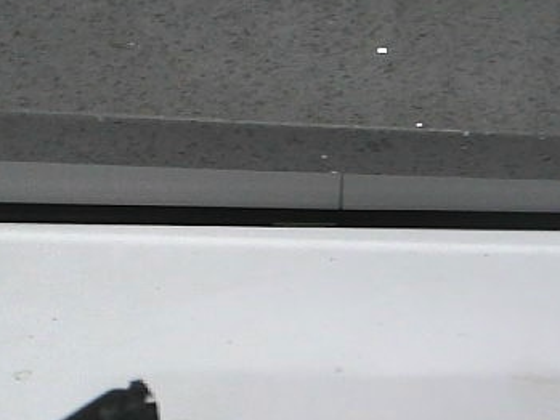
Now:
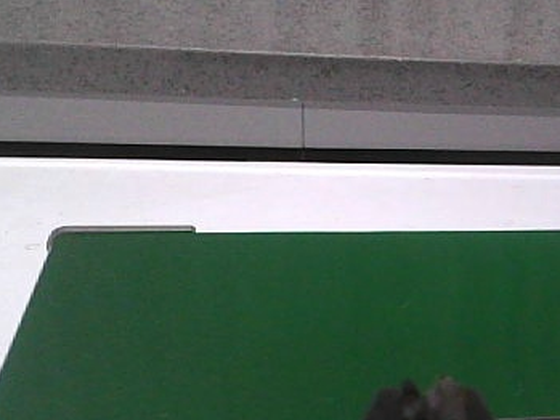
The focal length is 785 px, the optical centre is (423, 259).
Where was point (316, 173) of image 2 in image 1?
[357, 247]
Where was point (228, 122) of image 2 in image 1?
[253, 189]
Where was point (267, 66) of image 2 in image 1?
[301, 138]
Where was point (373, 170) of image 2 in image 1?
[423, 242]
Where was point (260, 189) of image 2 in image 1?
[291, 275]
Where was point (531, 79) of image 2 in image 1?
out of view
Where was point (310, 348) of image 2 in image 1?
out of view
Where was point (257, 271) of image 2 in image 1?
out of view
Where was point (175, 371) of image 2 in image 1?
out of view
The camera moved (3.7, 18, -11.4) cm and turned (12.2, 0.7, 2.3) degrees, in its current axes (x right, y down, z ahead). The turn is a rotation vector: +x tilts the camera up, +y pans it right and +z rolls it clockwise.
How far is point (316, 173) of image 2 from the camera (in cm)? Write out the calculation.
Same point in image 1: (357, 247)
Lens distortion: small
Corrected for the turn = (357, 247) rotated by (-12.2, -0.7, -2.3) degrees = (349, 419)
Shift in y = 419 − 173 = 246 px
Pixels from centre = 419 − 259 = 160 px
Depth = (focal length × move down − pixels from centre × move ahead) / shift = (785 × 18 − 160 × (-11.4)) / 246 = (14130 − (-1824)) / 246 = 15954 / 246 = 64.9 cm
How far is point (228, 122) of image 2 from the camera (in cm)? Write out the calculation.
Same point in image 1: (253, 189)
Lens distortion: small
Corrected for the turn = (253, 189) rotated by (-12.2, -0.7, -2.3) degrees = (243, 364)
Shift in y = 364 − 122 = 242 px
Pixels from centre = 364 − 259 = 105 px
Depth = (focal length × move down − pixels from centre × move ahead) / shift = (785 × 18 − 105 × (-11.4)) / 242 = (14130 − (-1197)) / 242 = 15327 / 242 = 63.3 cm
